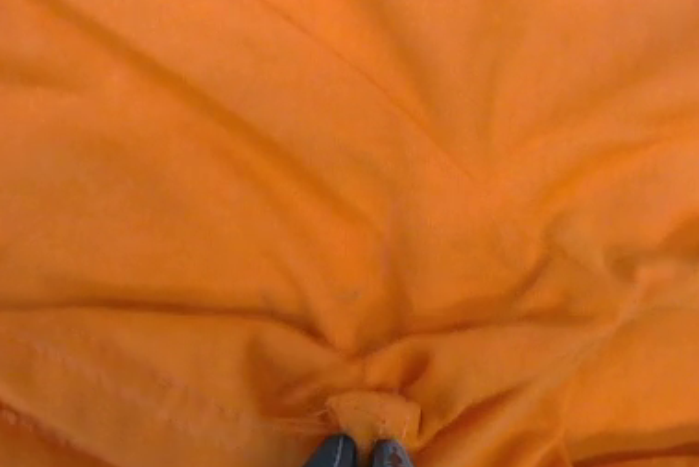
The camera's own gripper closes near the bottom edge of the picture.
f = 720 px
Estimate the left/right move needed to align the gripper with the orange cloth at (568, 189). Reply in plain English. Around 4.7 centimeters right.
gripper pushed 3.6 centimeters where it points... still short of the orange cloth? yes
